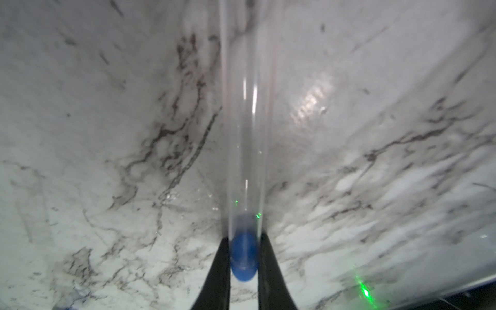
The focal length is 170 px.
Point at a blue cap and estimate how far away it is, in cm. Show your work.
Pixel: (243, 249)
Endpoints: (243, 232), (244, 281)
Size in pixels = sqrt((244 - 243)**2 + (281 - 232)**2) = 49 px
Real size ~ 2.5 cm
Depth = focal length * real size / size in pixels = 170 * 2.5 / 49 = 8.7 cm
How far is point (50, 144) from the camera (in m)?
0.065
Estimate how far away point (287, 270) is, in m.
0.112
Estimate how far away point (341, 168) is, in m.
0.070
